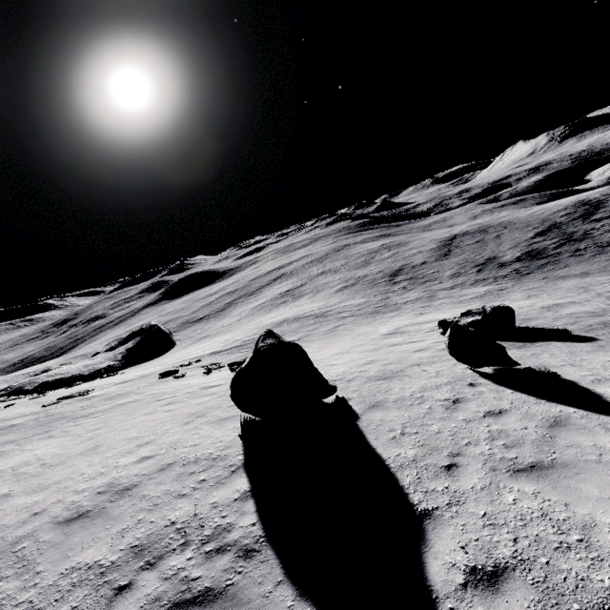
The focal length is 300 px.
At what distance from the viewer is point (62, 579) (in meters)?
5.16

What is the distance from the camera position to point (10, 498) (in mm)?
8008

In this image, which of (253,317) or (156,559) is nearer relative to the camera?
(156,559)

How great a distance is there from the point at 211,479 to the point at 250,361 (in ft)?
10.6

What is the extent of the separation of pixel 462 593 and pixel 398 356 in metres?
10.6

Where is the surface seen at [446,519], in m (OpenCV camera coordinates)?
(2.20, 3.34, 4.74)

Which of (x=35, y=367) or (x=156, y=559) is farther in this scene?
(x=35, y=367)

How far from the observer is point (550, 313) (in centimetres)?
1795

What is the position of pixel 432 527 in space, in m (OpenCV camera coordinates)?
(1.94, 3.40, 4.66)

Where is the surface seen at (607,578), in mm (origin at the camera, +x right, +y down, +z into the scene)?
(3552, 3205, 3580)

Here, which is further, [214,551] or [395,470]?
[395,470]

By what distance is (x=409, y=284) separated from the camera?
37500 mm

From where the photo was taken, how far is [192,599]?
14.3ft

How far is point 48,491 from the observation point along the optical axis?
795 centimetres

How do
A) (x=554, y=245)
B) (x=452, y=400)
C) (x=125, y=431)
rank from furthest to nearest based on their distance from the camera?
1. (x=554, y=245)
2. (x=125, y=431)
3. (x=452, y=400)

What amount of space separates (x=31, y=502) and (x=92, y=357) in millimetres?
51763

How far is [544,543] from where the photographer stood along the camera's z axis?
4.10 meters

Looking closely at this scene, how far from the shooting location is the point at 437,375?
417 inches

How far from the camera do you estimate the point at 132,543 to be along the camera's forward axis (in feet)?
18.4

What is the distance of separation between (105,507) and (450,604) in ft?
22.9

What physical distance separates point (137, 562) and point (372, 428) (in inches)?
209

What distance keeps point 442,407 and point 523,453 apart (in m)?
2.23

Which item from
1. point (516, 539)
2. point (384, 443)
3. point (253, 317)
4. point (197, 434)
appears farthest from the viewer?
point (253, 317)
